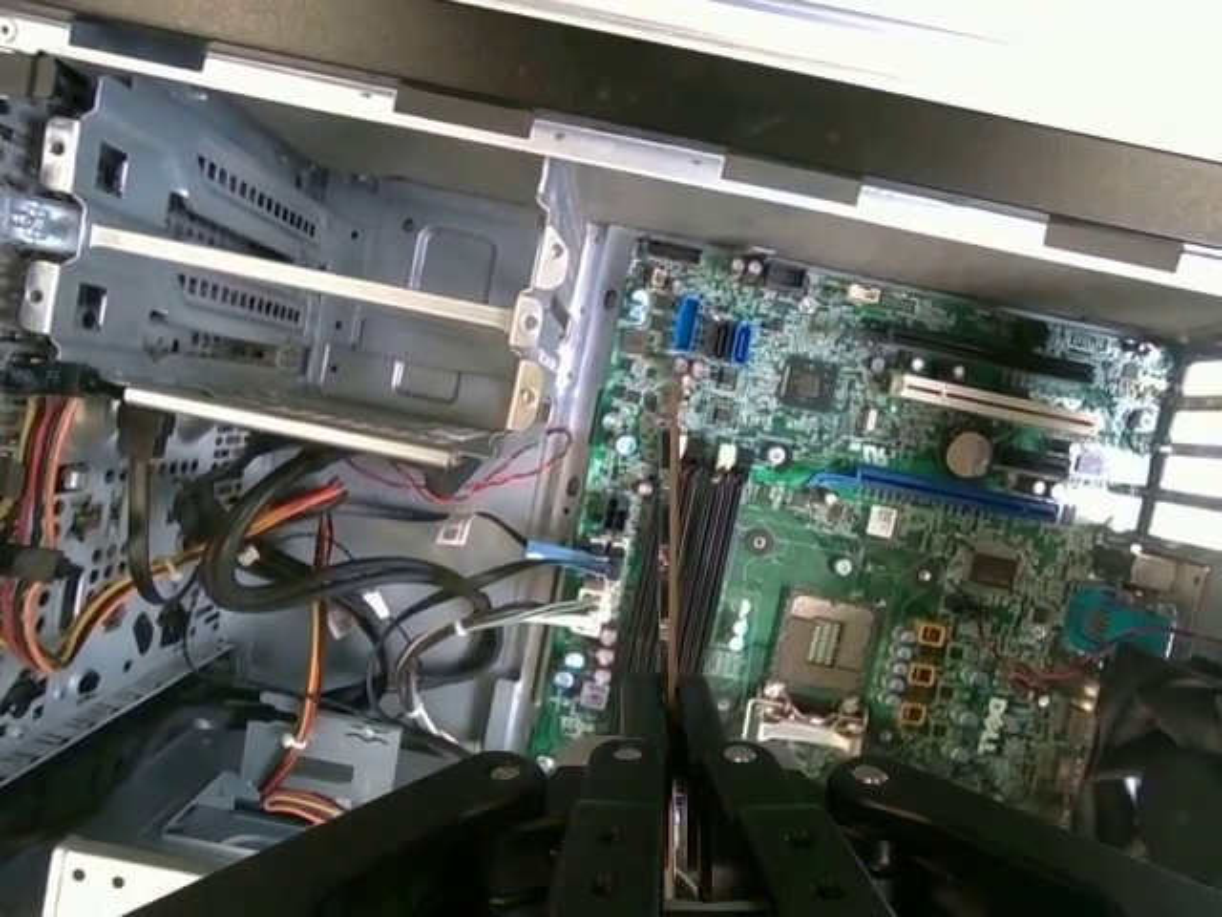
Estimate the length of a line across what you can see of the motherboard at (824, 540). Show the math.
True size ≈ 25.0 cm
Opposite edges: (584, 491), (1182, 615)
Size in pixels = √((1182 − 584)² + (615 − 491)²) = 611 px
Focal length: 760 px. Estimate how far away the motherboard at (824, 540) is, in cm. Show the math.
Distance from the camera = focal length × true size ÷ size in pixels = 760 × 25.0 ÷ 611 = 31.1 cm
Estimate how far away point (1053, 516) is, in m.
0.322
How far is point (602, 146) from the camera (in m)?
0.172
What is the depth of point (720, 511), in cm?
32.4
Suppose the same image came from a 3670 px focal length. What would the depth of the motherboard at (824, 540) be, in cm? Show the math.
Distance from the camera = focal length × true size ÷ size in pixels = 3670 × 25.0 ÷ 611 = 150.2 cm
